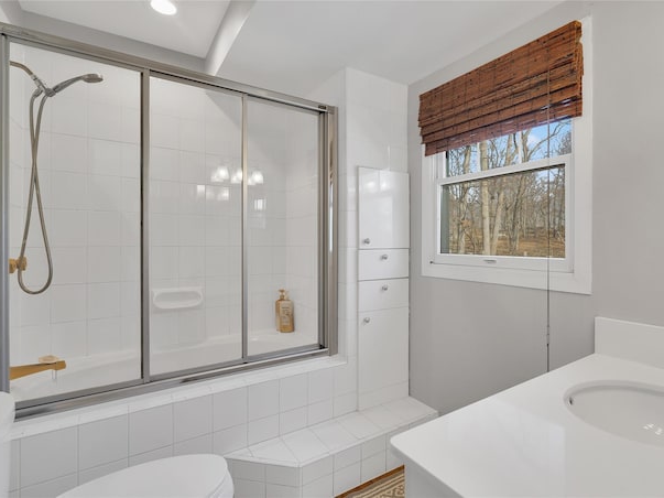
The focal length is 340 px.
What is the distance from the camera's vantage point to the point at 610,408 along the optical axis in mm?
968

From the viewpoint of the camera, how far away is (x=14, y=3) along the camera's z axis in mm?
1754

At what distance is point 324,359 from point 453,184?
131cm

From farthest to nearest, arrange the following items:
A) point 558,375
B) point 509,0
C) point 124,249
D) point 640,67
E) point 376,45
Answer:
point 124,249, point 376,45, point 509,0, point 640,67, point 558,375

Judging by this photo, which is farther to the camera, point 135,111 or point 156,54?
point 156,54

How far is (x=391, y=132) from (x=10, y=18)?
208cm

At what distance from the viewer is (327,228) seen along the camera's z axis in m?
2.11

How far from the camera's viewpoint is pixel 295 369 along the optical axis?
1.86 metres

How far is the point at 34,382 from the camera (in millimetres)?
1505

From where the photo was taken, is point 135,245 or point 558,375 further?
point 135,245

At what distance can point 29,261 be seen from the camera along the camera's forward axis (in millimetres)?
1606

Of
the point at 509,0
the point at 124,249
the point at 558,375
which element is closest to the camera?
the point at 558,375

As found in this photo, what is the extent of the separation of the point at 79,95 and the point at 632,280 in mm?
2821

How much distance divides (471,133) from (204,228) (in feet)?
6.09

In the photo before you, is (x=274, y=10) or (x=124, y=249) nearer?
(x=274, y=10)

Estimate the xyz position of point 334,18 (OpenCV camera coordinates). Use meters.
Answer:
(0.01, -1.08, 1.57)

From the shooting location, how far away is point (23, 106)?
155 centimetres

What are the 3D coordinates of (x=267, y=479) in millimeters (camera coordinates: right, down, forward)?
(-296, 1056, 1544)

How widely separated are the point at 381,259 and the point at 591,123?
3.97ft

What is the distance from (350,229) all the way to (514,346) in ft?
3.49

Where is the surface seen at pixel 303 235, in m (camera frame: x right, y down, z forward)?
(-0.20, -0.10, 2.42)

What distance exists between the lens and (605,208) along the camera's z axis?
1.30 m

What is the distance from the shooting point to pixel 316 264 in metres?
2.22
